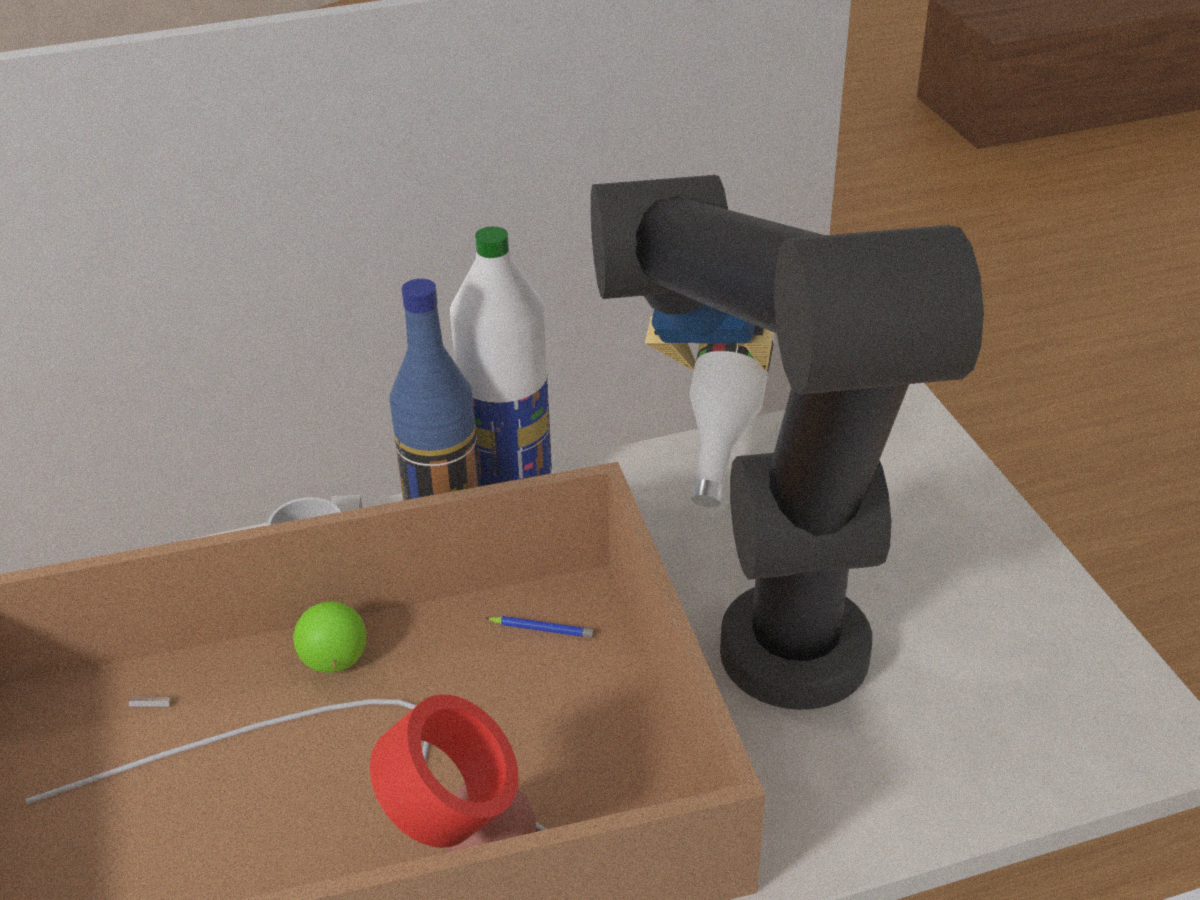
[request] Estimate the distance from the camera to the bottle at (503, 362). Report lengths in feet.
[reply] Estimated at 4 ft.
[request] Estimate the distance from the camera to pixel (837, 667). Report lengths in feet.
[reply] Estimated at 4 ft.
[request] Estimate the distance from the camera to pixel (292, 495). Report lengths in feet.
[reply] Estimated at 6 ft.
[request] Estimate the distance from the camera to pixel (602, 764). Report lengths in feet.
[reply] Estimated at 4 ft.
